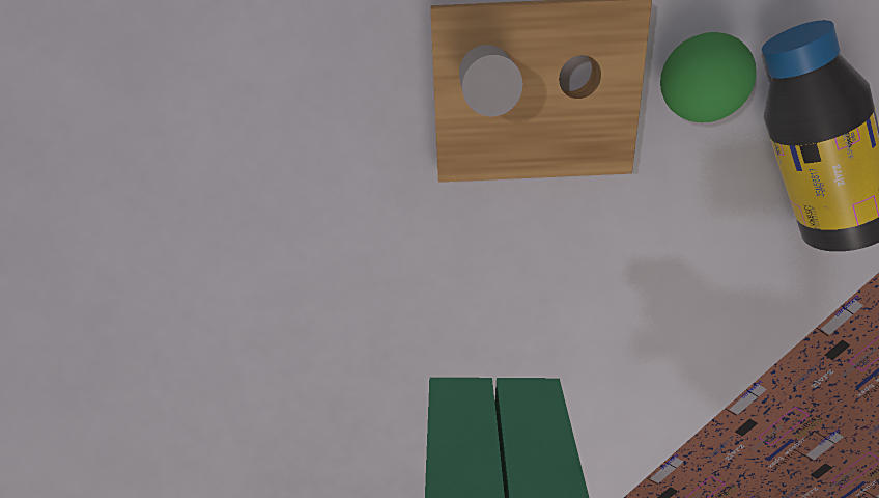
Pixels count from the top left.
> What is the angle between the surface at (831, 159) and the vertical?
67°.
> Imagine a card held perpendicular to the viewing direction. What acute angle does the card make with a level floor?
27°.
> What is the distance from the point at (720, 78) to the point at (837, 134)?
65 mm.
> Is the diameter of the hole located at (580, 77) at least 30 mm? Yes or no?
No.
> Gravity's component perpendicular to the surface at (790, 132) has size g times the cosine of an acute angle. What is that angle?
59°.
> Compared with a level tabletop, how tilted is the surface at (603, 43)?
0°.
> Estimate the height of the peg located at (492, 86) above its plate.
35 mm.
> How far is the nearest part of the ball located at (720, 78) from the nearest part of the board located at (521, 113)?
9 mm.
